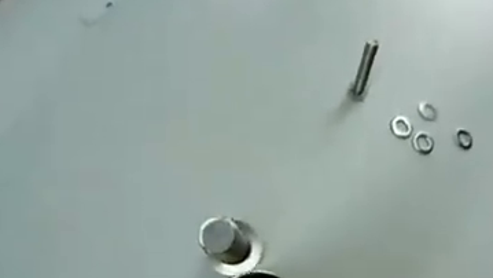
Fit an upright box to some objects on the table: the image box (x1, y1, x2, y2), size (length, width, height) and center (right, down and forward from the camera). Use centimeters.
1. metal bolt: [349, 40, 379, 100], [1.0, 0.7, 6.0], [8.8, -5.1, 20.7] cm

